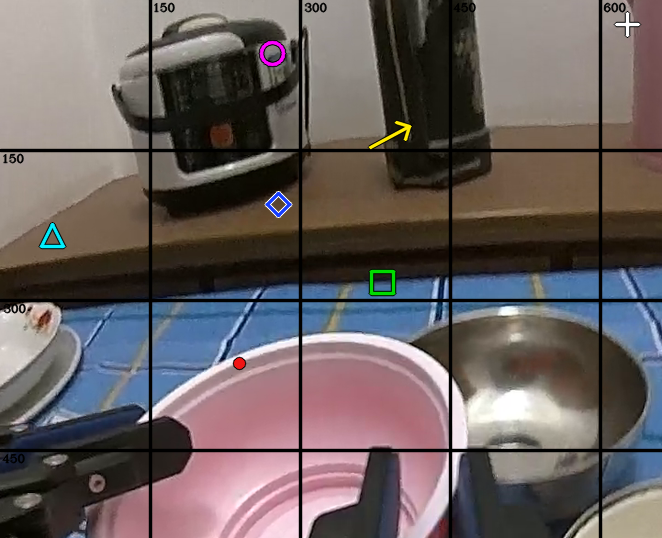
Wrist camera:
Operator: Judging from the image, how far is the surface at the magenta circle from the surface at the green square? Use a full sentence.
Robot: A string stretched from the surface at the magenta circle to the surface at the green square would measure 11.5 inches.
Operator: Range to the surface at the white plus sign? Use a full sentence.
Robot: The depth at the surface at the white plus sign is 27.4 inches.
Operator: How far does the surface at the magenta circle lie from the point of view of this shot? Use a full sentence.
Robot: The camera is separated from the surface at the magenta circle by 23.2 inches.
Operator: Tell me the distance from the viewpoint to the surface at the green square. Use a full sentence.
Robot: The surface at the green square lies at roughly 19.2 inches from the camera.
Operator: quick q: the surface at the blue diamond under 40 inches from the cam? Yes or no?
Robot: yes
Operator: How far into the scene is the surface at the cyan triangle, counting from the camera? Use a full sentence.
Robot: From the viewpoint of this photo, the surface at the cyan triangle is 27.9 inches away.
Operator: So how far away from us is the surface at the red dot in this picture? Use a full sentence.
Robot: Relative to the camera, the surface at the red dot sits at a depth of 7.6 inches.
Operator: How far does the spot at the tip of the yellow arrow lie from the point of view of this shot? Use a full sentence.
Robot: Measured from the camera, the spot at the tip of the yellow arrow is 21.0 inches away.
